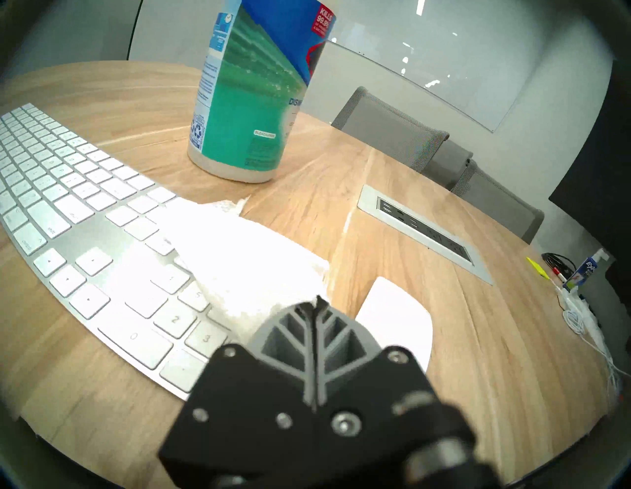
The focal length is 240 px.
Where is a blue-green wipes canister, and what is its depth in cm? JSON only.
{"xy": [252, 95], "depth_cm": 20.3}
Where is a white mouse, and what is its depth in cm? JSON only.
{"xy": [395, 317], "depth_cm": 17.2}
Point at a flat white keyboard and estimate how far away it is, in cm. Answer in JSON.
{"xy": [85, 218], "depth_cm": 13.1}
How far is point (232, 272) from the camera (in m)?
0.136
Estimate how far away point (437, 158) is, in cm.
219.7
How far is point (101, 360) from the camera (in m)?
0.089
